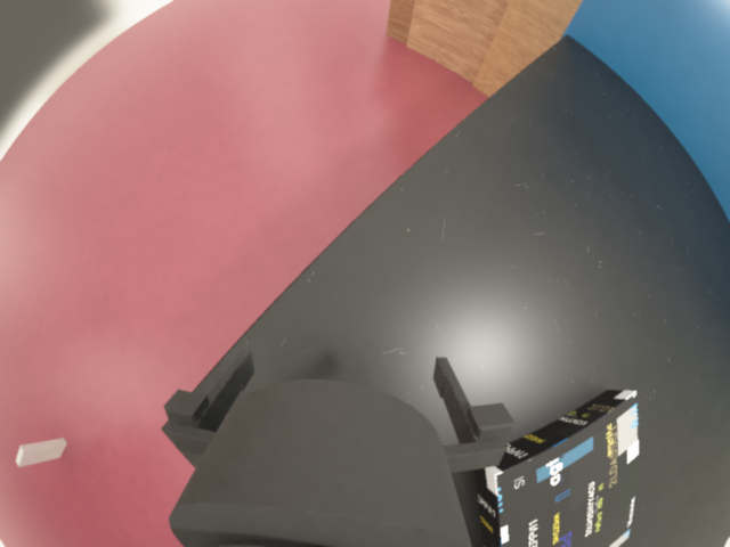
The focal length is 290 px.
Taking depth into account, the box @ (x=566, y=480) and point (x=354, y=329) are 24 centimetres apart.
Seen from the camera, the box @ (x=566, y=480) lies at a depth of 17 centimetres.
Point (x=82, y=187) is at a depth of 115 centimetres.
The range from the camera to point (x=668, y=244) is 30 centimetres.
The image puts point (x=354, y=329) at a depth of 24 centimetres.
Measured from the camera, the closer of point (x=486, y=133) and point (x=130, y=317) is point (x=486, y=133).
